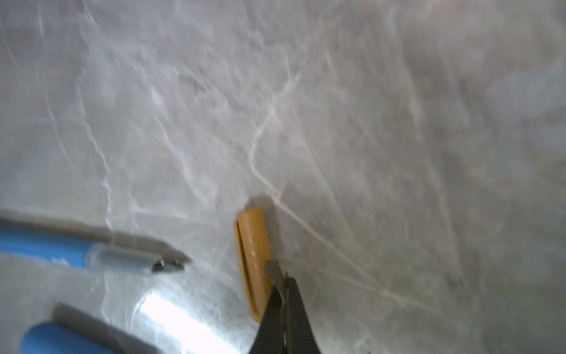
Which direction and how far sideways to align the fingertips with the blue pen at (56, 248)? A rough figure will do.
Left 11 centimetres.
